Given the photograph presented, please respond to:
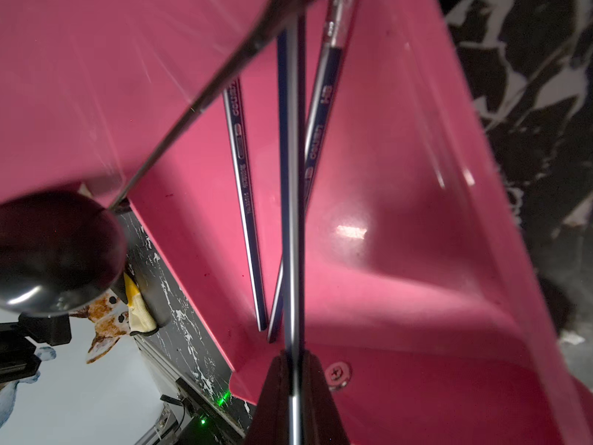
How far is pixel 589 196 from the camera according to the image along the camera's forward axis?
0.068 meters

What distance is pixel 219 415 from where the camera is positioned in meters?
0.374

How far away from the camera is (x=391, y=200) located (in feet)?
0.310

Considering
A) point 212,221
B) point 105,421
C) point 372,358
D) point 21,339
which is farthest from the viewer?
point 105,421

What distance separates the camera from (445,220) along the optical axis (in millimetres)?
86

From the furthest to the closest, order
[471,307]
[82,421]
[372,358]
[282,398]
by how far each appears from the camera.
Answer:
1. [82,421]
2. [372,358]
3. [471,307]
4. [282,398]

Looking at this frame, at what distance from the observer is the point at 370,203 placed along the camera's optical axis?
101mm

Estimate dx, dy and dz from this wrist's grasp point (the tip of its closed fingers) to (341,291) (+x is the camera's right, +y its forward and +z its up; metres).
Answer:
(0.023, 0.036, 0.018)

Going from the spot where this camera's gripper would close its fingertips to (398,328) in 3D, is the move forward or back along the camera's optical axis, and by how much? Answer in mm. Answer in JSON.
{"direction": "forward", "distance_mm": 22}

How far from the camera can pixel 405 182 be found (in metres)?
0.089

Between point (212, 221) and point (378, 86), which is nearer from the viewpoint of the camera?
point (378, 86)

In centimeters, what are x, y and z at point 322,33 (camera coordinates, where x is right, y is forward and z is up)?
(0.8, 7.9, 5.6)

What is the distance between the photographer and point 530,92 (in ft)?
0.222

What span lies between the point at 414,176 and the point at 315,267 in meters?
0.070

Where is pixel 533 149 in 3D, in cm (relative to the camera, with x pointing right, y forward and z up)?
(6.8, 7.1, 1.9)

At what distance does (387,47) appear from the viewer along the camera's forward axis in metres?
0.076

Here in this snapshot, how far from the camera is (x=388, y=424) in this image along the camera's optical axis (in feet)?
0.309

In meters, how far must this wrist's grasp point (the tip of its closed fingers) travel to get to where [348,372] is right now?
0.045

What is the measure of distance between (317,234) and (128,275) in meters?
0.386

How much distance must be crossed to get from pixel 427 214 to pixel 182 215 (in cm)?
14.6

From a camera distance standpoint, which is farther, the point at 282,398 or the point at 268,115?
the point at 268,115

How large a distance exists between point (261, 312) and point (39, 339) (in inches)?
10.34

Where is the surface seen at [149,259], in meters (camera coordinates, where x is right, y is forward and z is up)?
(-0.185, 0.314, -0.044)

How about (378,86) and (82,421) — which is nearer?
(378,86)

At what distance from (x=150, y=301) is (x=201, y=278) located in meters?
0.278

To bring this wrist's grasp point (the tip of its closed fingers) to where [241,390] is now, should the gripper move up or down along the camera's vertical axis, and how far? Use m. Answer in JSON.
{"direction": "down", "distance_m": 0.048}

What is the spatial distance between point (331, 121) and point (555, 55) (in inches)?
2.41
